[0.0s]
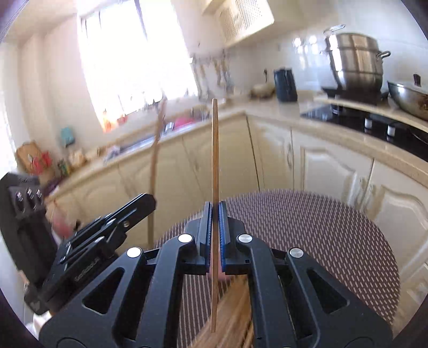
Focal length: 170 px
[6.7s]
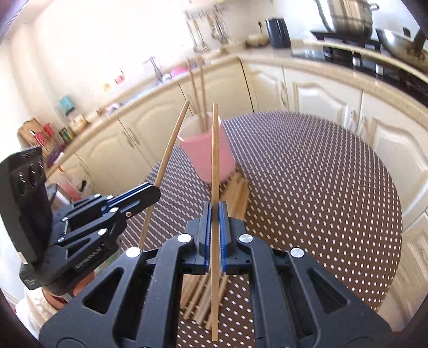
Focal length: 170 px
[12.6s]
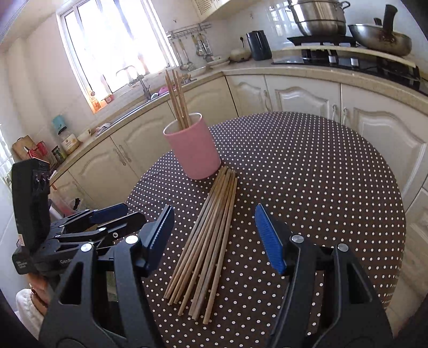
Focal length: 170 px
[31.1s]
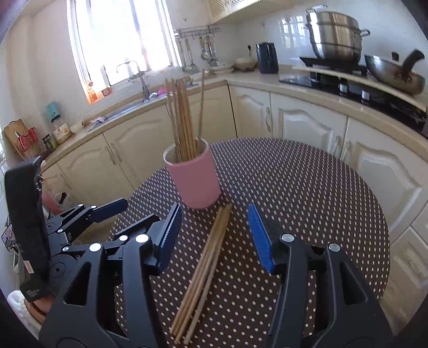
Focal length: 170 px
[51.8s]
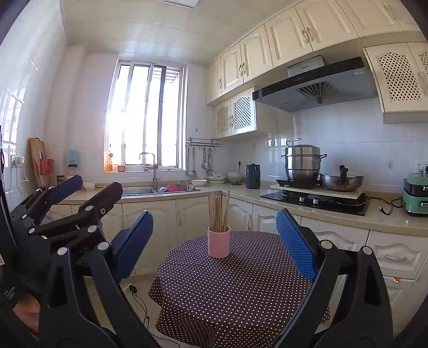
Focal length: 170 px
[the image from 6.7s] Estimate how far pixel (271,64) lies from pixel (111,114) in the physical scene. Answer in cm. around 102.5 cm
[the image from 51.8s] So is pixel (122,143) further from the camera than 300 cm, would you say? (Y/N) N
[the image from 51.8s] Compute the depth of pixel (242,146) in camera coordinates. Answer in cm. around 214.7 cm
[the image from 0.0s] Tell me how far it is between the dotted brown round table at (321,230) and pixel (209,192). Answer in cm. around 91.3 cm
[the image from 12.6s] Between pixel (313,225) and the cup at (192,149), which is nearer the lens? pixel (313,225)
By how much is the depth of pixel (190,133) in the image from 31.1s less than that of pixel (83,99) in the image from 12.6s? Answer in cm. 79.4 cm
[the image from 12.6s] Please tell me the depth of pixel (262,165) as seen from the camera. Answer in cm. around 31.7 cm
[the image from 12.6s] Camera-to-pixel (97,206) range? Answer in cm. around 100.9 cm
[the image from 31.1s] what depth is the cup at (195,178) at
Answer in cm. around 26.4 cm
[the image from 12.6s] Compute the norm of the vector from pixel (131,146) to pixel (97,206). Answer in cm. around 57.3 cm
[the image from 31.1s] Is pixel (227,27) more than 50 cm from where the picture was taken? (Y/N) Y
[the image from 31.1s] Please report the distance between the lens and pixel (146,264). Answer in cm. around 6.3 cm
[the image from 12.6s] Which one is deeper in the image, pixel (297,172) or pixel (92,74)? pixel (92,74)
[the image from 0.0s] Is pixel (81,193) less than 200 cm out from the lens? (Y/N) Y
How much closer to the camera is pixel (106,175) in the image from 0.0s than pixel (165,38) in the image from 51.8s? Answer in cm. 50.1 cm
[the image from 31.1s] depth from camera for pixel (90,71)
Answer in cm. around 103.2 cm
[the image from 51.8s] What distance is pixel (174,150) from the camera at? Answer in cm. around 198.9 cm
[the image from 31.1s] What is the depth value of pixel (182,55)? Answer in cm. around 130.0 cm
